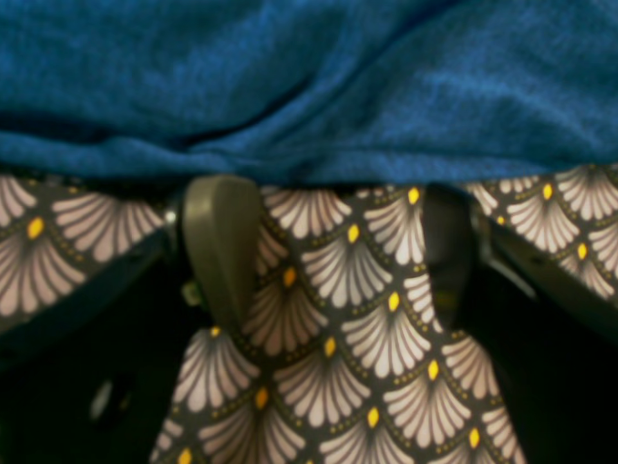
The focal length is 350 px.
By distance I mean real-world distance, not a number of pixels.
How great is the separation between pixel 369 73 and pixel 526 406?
113 mm

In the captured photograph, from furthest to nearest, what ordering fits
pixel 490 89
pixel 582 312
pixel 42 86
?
pixel 490 89, pixel 42 86, pixel 582 312

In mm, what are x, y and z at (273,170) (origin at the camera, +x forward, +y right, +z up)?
(119, -12, 20)

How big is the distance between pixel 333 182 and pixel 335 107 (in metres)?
0.03

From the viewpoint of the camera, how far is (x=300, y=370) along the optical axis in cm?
11.8

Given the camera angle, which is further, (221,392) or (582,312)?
(221,392)

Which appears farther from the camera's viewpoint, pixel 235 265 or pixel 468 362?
pixel 468 362

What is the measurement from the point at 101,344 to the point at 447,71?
141 mm

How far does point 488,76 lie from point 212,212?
125mm

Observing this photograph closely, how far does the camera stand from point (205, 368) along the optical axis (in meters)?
0.12

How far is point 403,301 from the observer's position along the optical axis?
0.401 ft

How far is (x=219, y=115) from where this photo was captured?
0.373 feet

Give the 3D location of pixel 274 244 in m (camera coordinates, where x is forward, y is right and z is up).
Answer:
(0.123, -0.011, -0.004)

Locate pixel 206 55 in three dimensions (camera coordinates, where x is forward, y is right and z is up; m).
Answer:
(0.111, -0.031, 0.054)

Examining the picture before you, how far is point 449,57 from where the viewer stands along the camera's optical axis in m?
0.14

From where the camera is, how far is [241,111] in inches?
4.56

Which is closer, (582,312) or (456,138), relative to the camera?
(582,312)

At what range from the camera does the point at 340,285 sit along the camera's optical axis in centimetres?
12.2

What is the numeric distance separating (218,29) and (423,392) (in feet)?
0.45

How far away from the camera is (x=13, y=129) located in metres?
0.12

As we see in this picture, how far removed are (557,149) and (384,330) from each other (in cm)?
10.1

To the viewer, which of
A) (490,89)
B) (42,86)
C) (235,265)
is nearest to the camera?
(235,265)

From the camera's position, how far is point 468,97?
131mm
